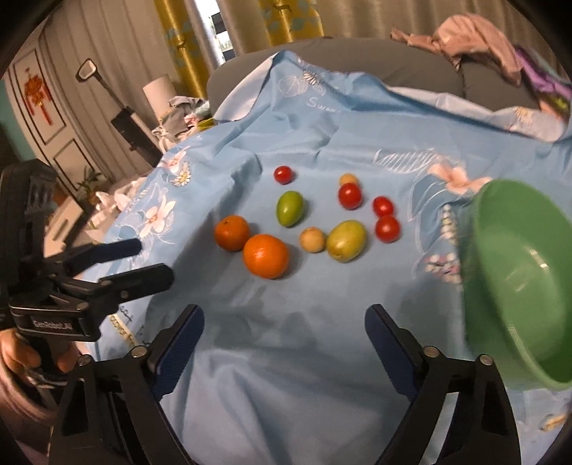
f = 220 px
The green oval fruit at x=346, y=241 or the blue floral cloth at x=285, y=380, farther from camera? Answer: the green oval fruit
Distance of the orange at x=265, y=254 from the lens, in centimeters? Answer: 20.1cm
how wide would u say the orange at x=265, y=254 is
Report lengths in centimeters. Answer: 4.6cm
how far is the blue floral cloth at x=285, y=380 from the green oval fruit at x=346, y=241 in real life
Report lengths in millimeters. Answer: 134mm
